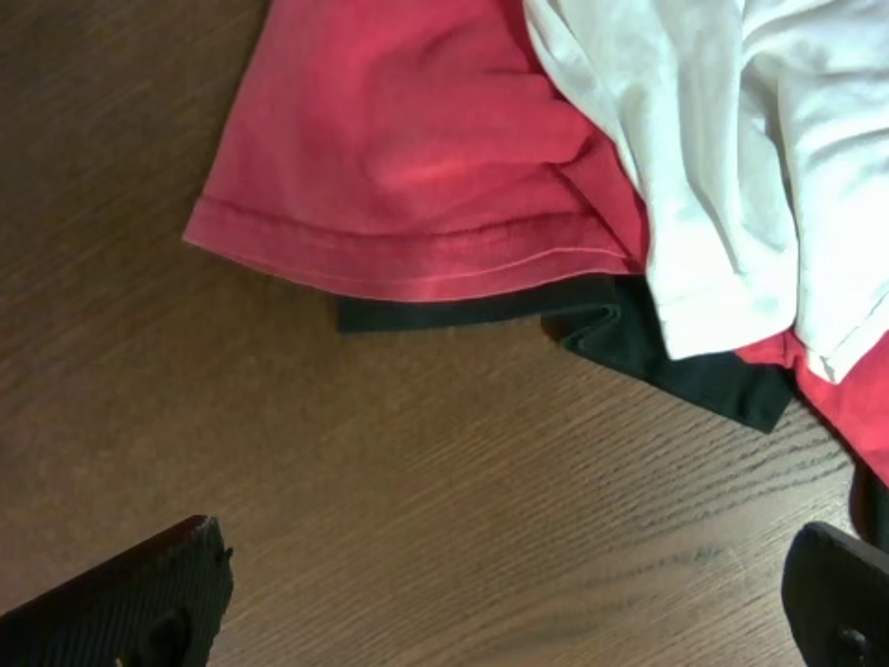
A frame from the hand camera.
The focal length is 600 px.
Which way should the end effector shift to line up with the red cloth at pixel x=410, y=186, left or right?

left

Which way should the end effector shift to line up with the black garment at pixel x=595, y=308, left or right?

right

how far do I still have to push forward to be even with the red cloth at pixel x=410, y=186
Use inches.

approximately 5.0 inches

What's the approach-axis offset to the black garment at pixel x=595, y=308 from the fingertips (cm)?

approximately 10.7 centimetres

